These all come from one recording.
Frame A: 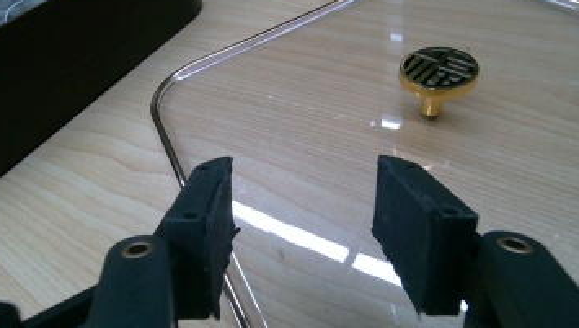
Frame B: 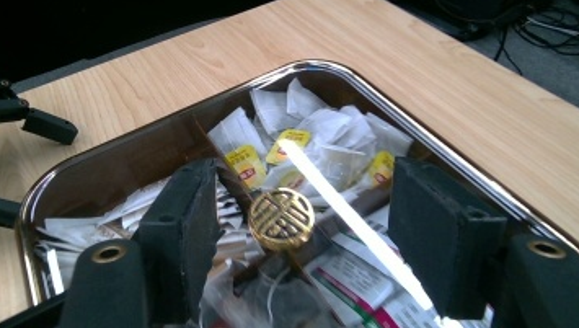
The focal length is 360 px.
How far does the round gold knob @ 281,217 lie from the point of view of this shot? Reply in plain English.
The estimated depth of the round gold knob @ 281,217 from the camera is 17.9 centimetres.
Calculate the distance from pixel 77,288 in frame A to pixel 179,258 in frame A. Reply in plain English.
A string stretched from pixel 77,288 in frame A to pixel 179,258 in frame A would measure 10.5 centimetres.
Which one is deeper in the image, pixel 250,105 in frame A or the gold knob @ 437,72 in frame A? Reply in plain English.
Measured from the camera, the farther of the gold knob @ 437,72 in frame A and pixel 250,105 in frame A is pixel 250,105 in frame A.
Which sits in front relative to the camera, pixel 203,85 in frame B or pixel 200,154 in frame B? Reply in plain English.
Of pixel 203,85 in frame B and pixel 200,154 in frame B, the shallower in depth is pixel 200,154 in frame B.
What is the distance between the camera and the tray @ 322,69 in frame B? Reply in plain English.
The range from the camera to the tray @ 322,69 in frame B is 29.2 centimetres.
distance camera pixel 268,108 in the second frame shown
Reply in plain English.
The estimated depth of pixel 268,108 in the second frame shown from the camera is 27.6 centimetres.
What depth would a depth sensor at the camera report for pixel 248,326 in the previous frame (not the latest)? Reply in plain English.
The distance between the camera and pixel 248,326 in the previous frame (not the latest) comes out to 12.6 centimetres.
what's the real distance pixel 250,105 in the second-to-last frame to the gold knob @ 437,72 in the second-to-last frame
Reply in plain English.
As the crow flies, pixel 250,105 in the second-to-last frame to the gold knob @ 437,72 in the second-to-last frame is 10.0 centimetres.
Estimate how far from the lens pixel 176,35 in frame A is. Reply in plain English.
Judging by eye, pixel 176,35 in frame A is 26.9 centimetres from the camera.
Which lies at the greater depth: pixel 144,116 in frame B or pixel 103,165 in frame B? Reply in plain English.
Depth comparison of pixel 144,116 in frame B and pixel 103,165 in frame B: the farther is pixel 144,116 in frame B.
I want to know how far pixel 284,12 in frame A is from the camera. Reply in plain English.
The estimated depth of pixel 284,12 in frame A from the camera is 26.8 centimetres.
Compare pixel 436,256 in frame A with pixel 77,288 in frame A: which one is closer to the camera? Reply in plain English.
Out of pixel 436,256 in frame A and pixel 77,288 in frame A, closest to the camera is pixel 436,256 in frame A.
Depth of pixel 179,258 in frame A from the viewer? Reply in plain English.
Seen from the camera, pixel 179,258 in frame A lies at a depth of 6.9 centimetres.
